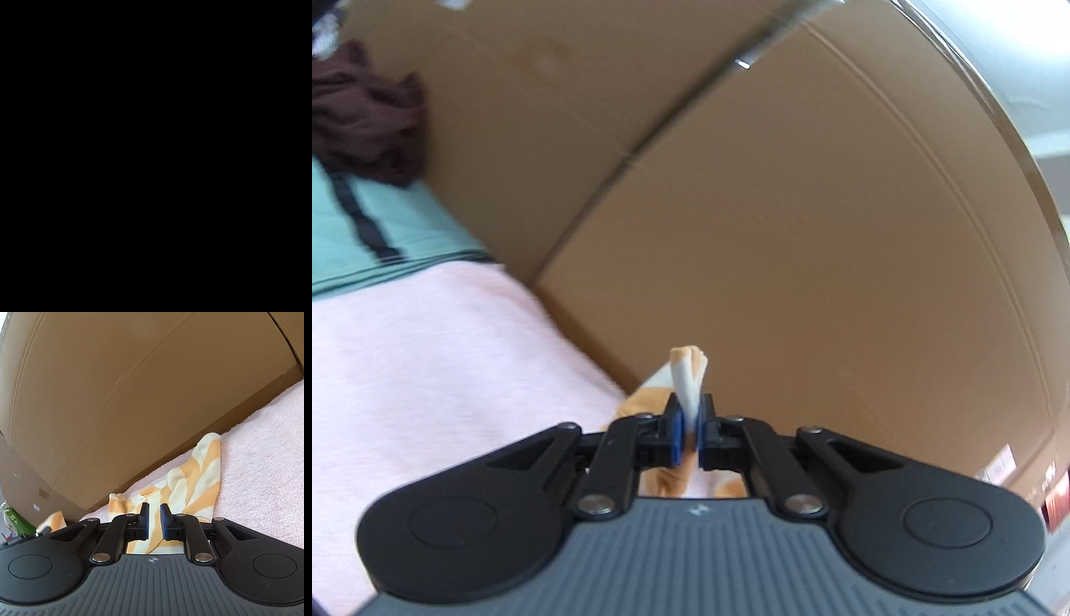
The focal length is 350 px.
[request] farther from camera: the teal garment near 407,223 or the striped cloth near 689,375?
(A) the teal garment
(B) the striped cloth
[reply] (A) the teal garment
[request] Work out how far the pink blanket near 431,355 is from the camera's viewpoint.
(A) 184 millimetres
(B) 96 millimetres
[reply] (A) 184 millimetres
[request] Report the depth difference of the spot at 892,223 with respect to the spot at 906,464.
(A) 218 millimetres
(B) 420 millimetres
[reply] (A) 218 millimetres
[request] Kindly provide the distance between the striped cloth near 689,375 and the teal garment near 407,223.
(A) 580 millimetres
(B) 991 millimetres
(C) 198 millimetres
(D) 339 millimetres
[reply] (D) 339 millimetres
